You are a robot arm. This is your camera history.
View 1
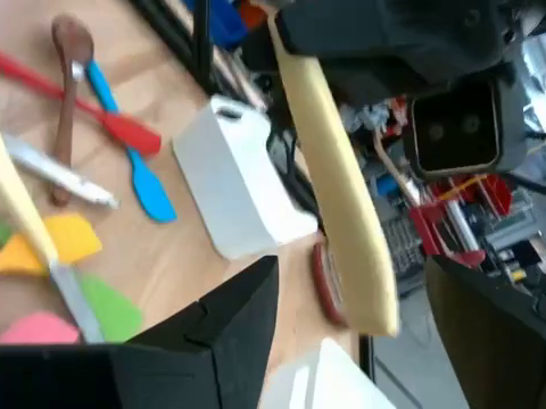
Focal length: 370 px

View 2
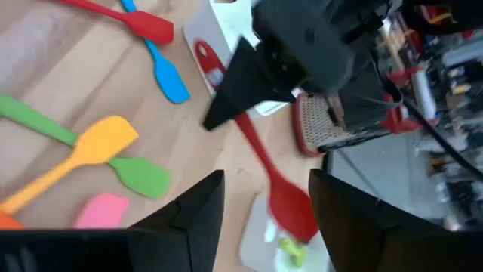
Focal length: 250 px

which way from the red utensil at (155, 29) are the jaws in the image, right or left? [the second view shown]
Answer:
right
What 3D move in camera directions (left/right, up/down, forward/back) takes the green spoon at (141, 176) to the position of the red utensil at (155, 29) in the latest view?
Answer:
0.001 m right / 0.200 m up / 0.042 m forward
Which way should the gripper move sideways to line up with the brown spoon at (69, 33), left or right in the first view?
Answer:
left
